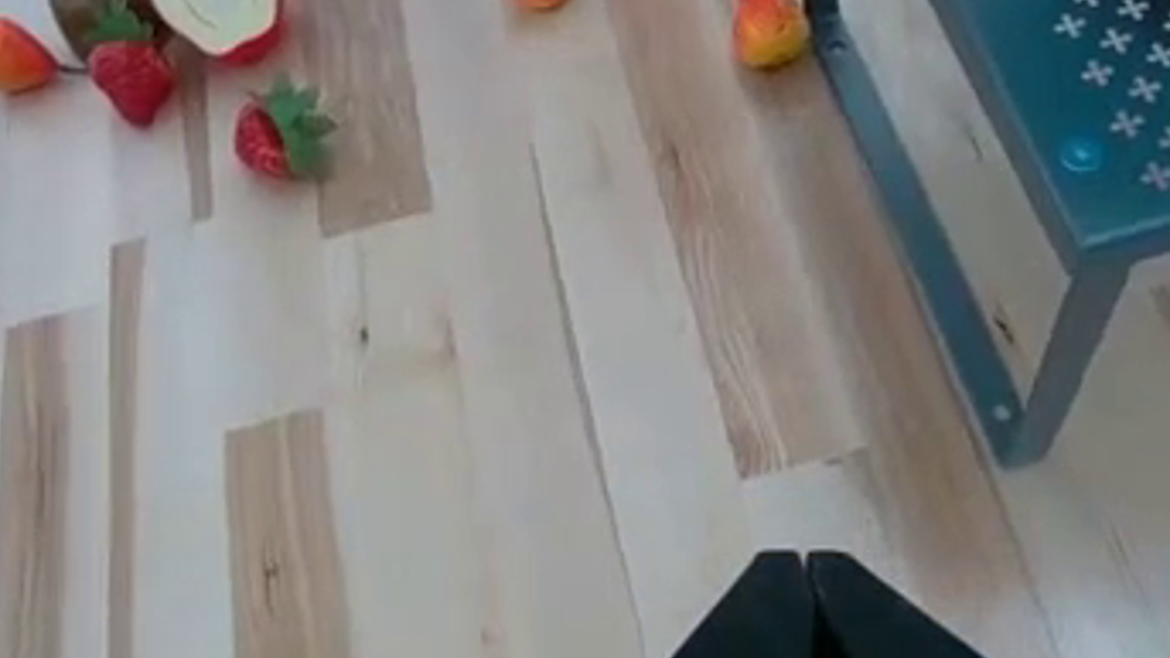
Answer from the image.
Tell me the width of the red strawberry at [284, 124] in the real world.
3.3 centimeters
